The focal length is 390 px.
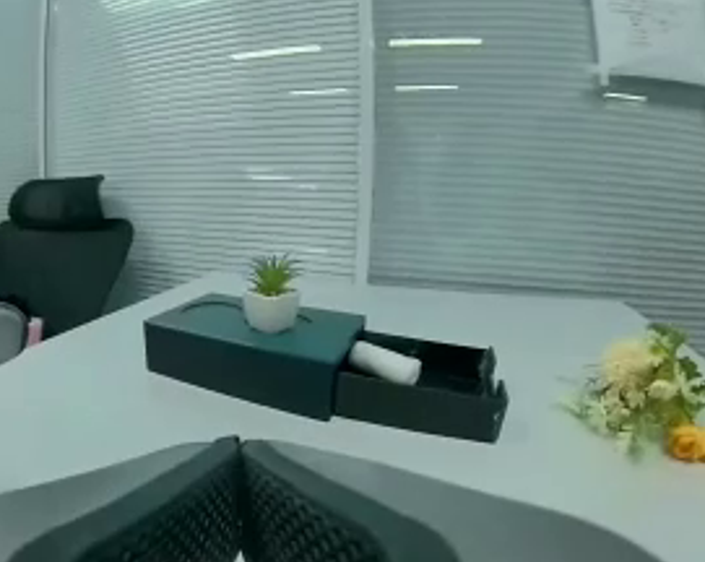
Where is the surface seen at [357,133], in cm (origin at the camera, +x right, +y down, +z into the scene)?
(2.3, -35.9, 94.3)

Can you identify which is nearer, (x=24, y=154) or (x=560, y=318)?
(x=560, y=318)

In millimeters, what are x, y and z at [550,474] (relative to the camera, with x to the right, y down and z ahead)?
(187, 175, 346)

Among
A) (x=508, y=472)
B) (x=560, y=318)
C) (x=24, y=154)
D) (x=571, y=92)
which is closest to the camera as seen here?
(x=508, y=472)

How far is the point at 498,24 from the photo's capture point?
2.790 ft

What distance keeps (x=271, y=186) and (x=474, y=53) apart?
60.6 cm

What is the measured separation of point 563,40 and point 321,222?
74.9 cm

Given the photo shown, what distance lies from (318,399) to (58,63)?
1440 mm

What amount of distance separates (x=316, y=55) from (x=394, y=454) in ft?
3.00

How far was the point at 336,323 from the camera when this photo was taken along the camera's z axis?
0.49 metres

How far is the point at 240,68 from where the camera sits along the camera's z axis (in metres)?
0.94

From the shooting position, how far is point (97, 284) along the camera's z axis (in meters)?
0.91

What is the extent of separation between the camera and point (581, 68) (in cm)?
85.0

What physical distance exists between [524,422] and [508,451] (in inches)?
2.45

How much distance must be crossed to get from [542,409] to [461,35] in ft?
2.74

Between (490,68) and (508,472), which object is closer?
(508,472)

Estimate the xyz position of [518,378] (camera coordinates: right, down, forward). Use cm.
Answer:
(22.4, 12.9, 53.2)

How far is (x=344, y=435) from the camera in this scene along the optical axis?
38.9 centimetres

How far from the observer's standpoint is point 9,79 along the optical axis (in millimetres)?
1027

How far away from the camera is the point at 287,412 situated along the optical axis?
418 millimetres

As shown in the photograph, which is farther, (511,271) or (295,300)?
(511,271)

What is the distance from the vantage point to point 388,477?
0.303ft

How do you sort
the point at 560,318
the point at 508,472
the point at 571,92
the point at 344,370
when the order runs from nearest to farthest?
the point at 508,472 < the point at 344,370 < the point at 560,318 < the point at 571,92
